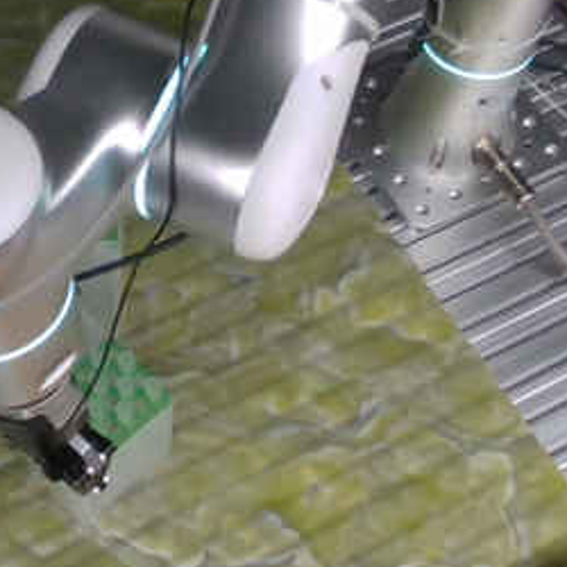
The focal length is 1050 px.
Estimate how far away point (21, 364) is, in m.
0.595
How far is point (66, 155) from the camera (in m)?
0.504
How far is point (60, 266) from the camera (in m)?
0.561
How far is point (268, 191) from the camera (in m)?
0.526
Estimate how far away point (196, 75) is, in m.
0.538
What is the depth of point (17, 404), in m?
0.639
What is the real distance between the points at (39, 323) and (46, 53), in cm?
14.3
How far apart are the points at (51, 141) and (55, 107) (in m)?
0.023
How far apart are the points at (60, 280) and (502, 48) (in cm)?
64.9
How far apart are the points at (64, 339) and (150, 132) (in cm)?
14.5
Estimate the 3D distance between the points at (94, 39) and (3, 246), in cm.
13.1
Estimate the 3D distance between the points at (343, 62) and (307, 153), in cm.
5.1
